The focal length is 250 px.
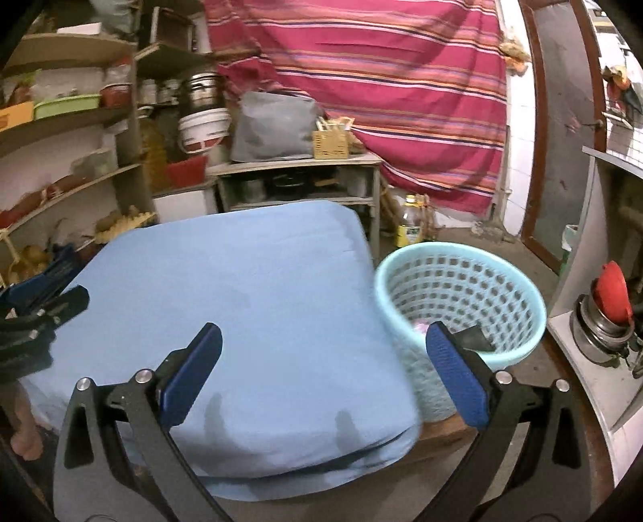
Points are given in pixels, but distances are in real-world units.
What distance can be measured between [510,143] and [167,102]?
2293 mm

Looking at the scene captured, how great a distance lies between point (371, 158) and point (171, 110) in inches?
47.63

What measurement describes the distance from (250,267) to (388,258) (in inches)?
8.71

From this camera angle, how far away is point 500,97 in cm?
103.4

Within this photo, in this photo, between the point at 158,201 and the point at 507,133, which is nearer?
the point at 158,201

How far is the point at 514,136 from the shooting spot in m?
1.192

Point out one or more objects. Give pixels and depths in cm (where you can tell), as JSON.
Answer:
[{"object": "red lid", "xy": [611, 293]}, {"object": "blue-covered table", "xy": [241, 305], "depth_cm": 31.6}, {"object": "pink wrapper", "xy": [422, 327]}, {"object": "oil bottle", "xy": [408, 227], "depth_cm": 127.9}, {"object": "dark cup", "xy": [476, 335], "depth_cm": 32.6}, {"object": "light blue plastic basket", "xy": [462, 297], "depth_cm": 39.5}]

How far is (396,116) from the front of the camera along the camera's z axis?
1211 mm

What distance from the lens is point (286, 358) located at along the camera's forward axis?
24.0cm

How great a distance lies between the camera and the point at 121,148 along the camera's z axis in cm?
81.7

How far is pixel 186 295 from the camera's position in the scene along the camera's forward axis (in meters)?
0.339

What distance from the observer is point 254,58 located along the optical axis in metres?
1.055

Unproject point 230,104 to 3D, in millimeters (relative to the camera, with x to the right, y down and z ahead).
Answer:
(-537, -891, 1185)

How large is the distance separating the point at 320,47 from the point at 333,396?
151.6 centimetres

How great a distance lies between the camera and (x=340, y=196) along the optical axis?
3.834ft

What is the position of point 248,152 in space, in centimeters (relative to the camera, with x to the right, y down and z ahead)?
(-38.6, -54.7, 118.5)

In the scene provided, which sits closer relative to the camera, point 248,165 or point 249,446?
point 249,446

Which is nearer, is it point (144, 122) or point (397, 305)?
point (397, 305)
